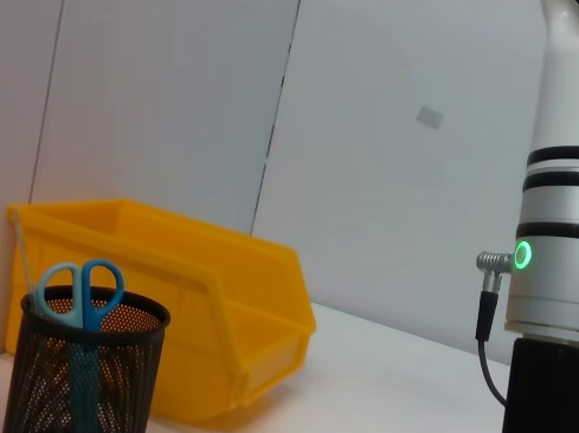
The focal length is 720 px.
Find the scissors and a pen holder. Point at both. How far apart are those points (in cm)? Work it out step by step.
Scissors: pixel (76, 297), depth ≈ 43.5 cm
Pen holder: pixel (72, 395), depth ≈ 38.0 cm
Gap in the image plane ≈ 4.8 cm
Depth gap = 43.5 - 38.0 = 5.5 cm
Total distance = sqrt(gap in the image plane^2 + depth gap^2) = sqrt(4.8^2 + 5.5^2) = 7.3 cm
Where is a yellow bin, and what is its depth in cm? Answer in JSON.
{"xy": [186, 312], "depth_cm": 49.4}
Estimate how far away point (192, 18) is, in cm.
71.0
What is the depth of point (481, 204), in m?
0.857
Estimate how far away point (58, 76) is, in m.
0.562
